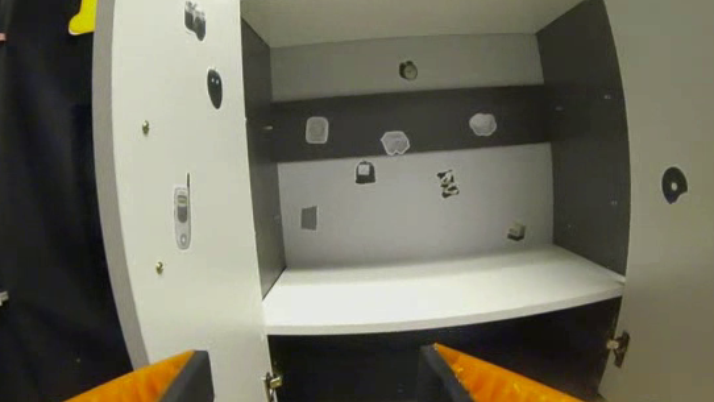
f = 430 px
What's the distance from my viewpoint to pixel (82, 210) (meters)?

0.823 meters

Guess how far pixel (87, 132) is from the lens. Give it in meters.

0.823 meters

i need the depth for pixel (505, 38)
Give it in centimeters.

69.2 centimeters

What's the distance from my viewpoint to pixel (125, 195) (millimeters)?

209 millimeters

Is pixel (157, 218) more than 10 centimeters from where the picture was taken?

yes

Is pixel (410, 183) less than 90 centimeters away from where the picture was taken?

yes

